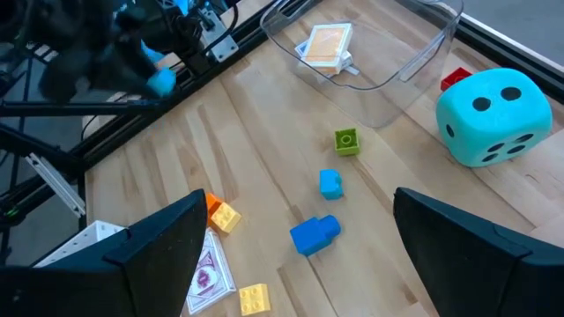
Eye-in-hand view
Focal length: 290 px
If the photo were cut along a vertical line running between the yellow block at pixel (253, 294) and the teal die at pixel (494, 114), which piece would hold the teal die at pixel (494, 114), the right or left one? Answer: right
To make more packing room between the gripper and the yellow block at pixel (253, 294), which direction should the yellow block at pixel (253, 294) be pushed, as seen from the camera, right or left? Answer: left
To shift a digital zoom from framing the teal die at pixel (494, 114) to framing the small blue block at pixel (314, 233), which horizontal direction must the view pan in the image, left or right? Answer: left
